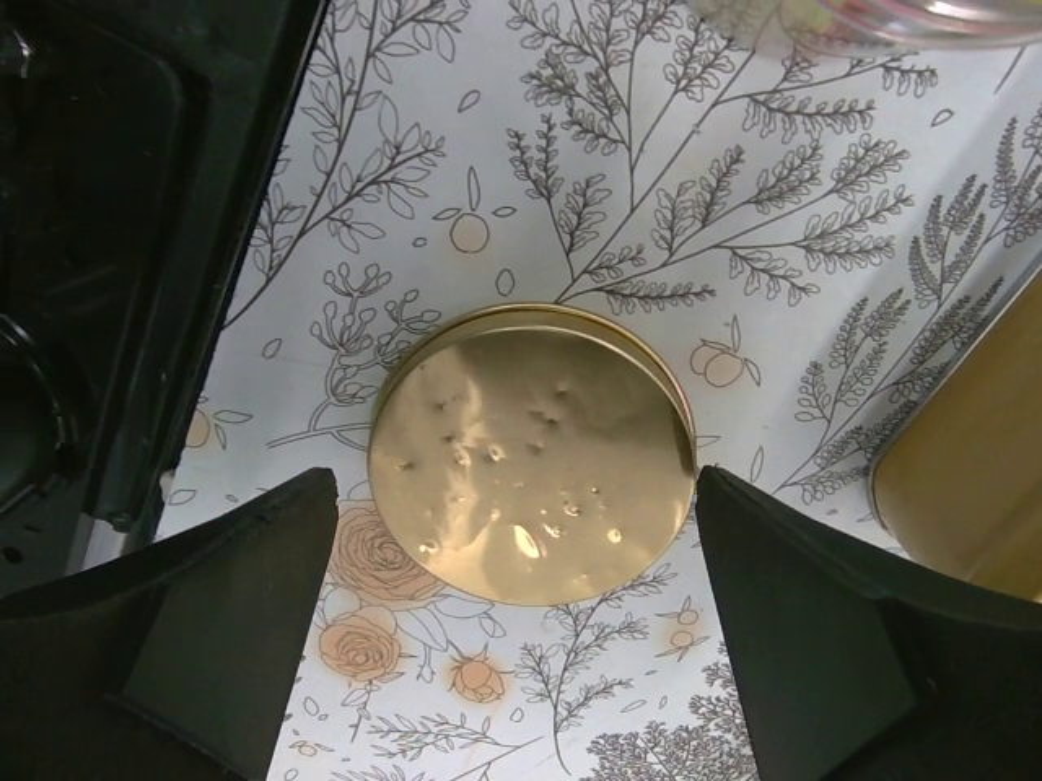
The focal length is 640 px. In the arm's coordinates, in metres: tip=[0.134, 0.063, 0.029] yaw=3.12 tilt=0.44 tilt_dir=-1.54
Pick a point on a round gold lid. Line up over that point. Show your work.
Round gold lid: pixel (533, 438)
Where the gripper would land: (515, 480)
Gap right in the image ≈ 0.004 m
Gap up in the image ≈ 0.013 m
Image right, in the arm's axes = (cos(yaw), sin(yaw)) = (cos(3.12), sin(3.12)) = (-1.000, 0.022)
Image up, in the arm's axes = (-sin(yaw), cos(yaw)) = (-0.022, -1.000)
Move = gap right × image right + gap up × image up = 0.004 × (-1.000, 0.022) + 0.013 × (-0.022, -1.000) = (-0.004, -0.013) m
New position = tip + move = (0.134, 0.063) + (-0.004, -0.013) = (0.130, 0.050) m
Distance to move = √((-0.004)² + (-0.013)²) = 0.014 m
Lined up before moving (within 0.02 m)? 0.014 < 0.02, so yes
